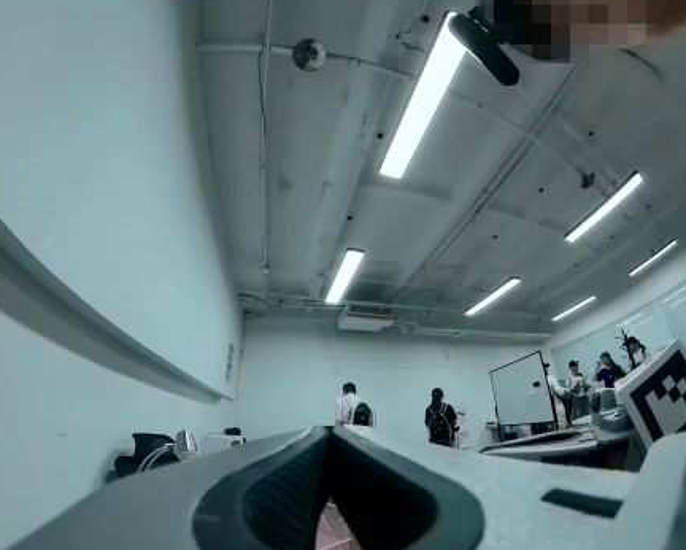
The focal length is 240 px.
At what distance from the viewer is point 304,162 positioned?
2330mm

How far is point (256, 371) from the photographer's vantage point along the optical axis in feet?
13.033

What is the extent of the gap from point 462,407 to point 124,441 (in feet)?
19.190

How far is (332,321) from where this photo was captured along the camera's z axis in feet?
15.991

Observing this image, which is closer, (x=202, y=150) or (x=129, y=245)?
(x=129, y=245)

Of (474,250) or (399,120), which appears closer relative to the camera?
(399,120)

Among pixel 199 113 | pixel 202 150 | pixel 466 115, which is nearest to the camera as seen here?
pixel 199 113

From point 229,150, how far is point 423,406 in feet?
17.436

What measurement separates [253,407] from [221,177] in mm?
3637

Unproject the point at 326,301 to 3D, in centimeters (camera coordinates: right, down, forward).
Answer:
(-25.1, 39.4, 359.9)

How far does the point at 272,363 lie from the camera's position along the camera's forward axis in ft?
13.520

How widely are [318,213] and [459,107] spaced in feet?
6.165

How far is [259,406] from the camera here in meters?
3.663

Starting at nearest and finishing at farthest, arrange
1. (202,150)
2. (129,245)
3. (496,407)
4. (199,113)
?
(129,245), (199,113), (202,150), (496,407)

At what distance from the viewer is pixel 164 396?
4.657 feet

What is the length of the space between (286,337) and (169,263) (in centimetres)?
338.1

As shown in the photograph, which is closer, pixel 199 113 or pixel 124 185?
pixel 124 185

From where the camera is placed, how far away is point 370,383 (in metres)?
4.410

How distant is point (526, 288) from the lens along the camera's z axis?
203.84 inches

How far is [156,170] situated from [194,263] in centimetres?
89.4

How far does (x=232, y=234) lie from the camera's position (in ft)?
8.967

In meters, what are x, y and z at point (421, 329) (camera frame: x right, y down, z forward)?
(1.613, 1.088, 4.695)

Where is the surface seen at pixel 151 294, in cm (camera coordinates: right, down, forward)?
(-108.1, 8.3, 112.4)
